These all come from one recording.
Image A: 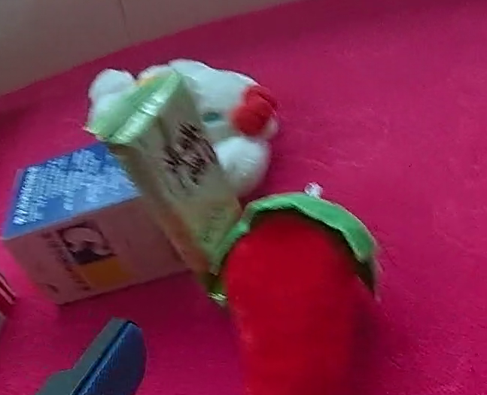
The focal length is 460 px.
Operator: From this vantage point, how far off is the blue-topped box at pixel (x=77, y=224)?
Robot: ~176 mm
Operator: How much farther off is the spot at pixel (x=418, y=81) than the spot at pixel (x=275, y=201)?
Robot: ~128 mm
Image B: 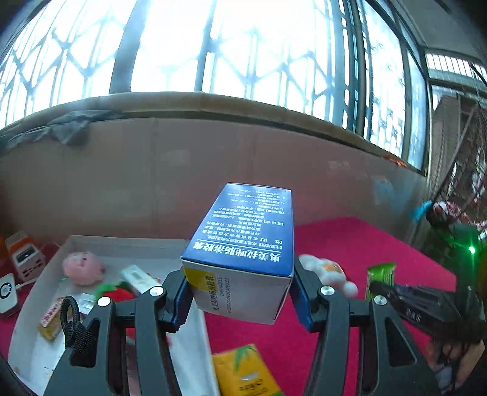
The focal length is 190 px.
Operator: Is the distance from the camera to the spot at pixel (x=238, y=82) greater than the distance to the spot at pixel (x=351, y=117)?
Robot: no
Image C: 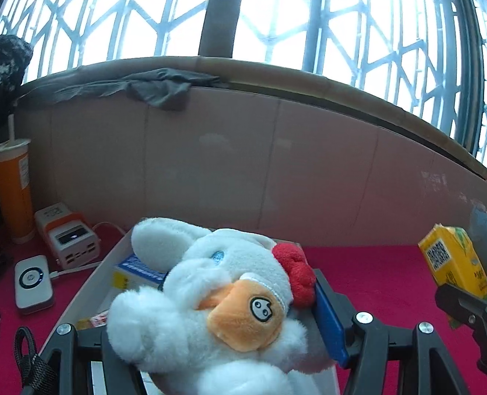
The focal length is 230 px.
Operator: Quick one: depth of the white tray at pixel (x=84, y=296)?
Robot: ~176 mm
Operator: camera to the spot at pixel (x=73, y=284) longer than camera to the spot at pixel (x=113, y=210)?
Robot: no
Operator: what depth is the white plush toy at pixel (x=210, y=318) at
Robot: ~61 mm
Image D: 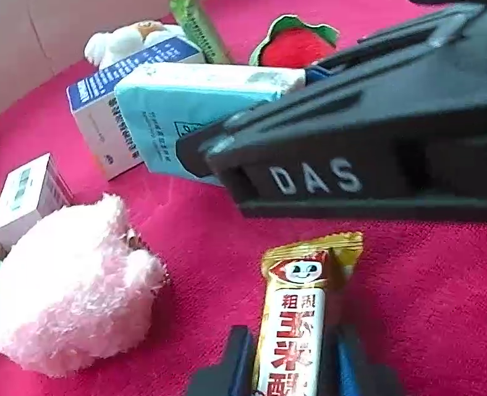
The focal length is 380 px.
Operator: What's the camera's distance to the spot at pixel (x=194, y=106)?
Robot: ~139 mm
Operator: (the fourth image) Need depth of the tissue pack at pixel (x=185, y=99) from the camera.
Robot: ~138 mm
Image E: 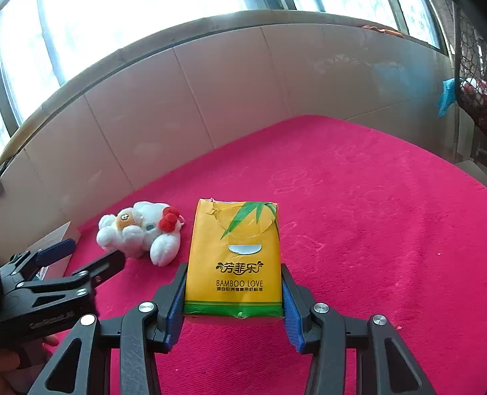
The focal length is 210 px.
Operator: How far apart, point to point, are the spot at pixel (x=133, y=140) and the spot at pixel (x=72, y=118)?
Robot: ~148 mm
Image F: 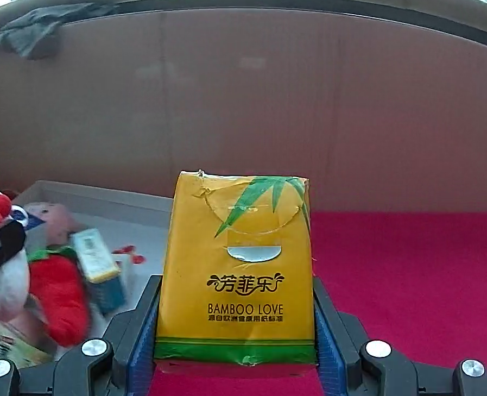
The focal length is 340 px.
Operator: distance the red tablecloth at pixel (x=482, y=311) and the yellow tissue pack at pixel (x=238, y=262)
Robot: ~311 mm
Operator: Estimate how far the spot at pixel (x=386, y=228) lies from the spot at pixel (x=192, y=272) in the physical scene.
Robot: ~354 mm
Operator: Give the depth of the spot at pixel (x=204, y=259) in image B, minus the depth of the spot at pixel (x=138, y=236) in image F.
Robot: -293 mm
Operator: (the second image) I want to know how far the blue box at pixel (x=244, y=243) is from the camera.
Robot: ~91 mm
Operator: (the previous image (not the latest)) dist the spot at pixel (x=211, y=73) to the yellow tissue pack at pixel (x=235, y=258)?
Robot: ~383 mm
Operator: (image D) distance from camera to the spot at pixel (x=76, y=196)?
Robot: ~218 mm
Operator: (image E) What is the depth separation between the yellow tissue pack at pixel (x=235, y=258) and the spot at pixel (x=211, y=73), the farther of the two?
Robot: ~256 mm
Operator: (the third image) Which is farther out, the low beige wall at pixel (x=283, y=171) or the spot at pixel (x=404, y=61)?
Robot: the spot at pixel (x=404, y=61)
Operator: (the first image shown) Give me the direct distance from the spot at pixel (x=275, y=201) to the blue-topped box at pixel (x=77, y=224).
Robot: ~80 mm
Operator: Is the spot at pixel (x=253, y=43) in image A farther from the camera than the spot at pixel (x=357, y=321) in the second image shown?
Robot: yes
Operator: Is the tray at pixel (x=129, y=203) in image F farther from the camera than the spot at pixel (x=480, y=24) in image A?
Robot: yes
